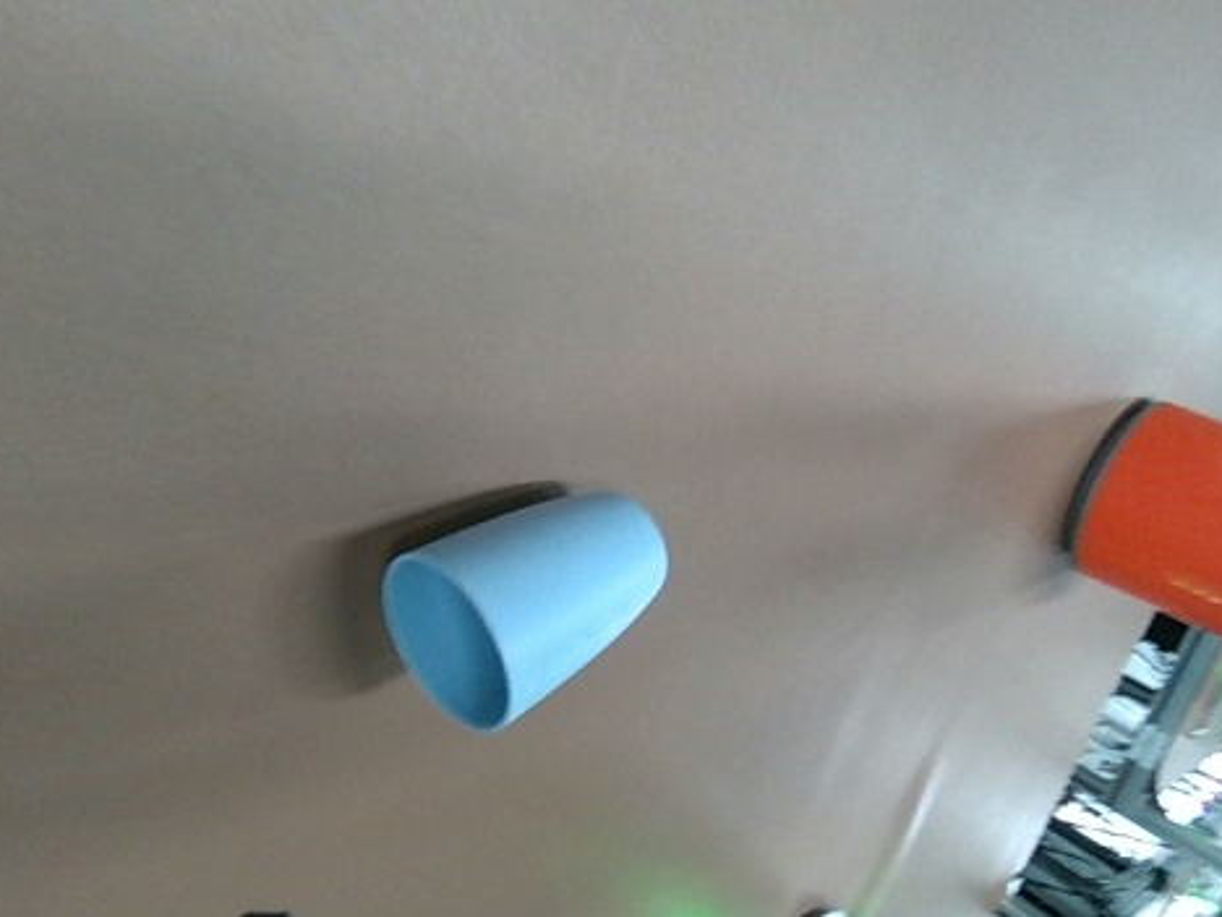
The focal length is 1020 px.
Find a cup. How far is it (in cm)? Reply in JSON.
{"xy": [507, 604], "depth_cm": 38.0}
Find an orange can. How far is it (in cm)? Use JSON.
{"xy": [1205, 518], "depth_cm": 87.8}
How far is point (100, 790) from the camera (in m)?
0.363
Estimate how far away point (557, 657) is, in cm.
40.1
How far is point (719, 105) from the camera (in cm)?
42.7
